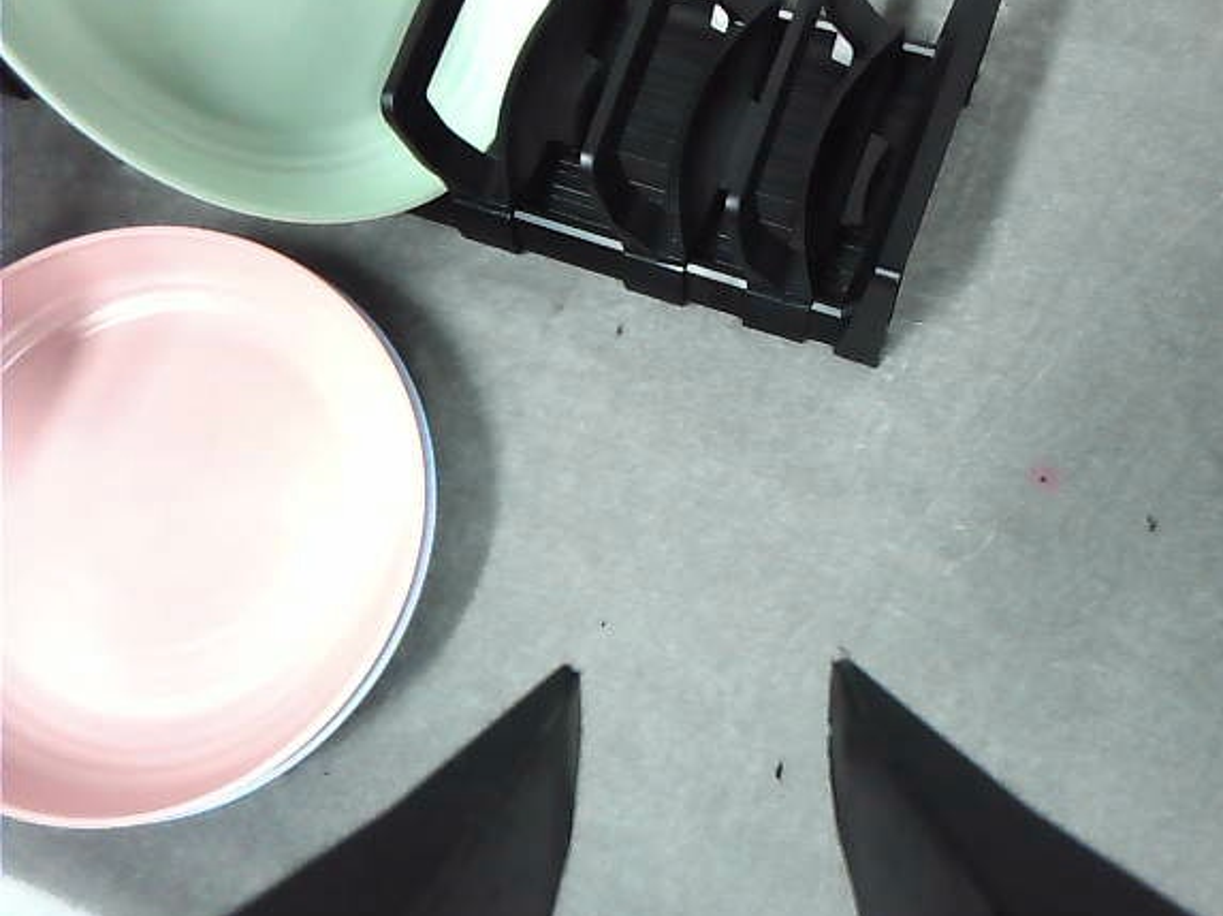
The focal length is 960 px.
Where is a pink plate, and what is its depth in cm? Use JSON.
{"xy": [193, 532], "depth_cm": 34.8}
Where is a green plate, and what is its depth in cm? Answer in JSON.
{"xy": [237, 84], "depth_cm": 31.9}
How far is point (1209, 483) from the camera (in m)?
0.328
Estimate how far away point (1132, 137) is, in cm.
35.5
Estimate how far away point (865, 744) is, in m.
0.097
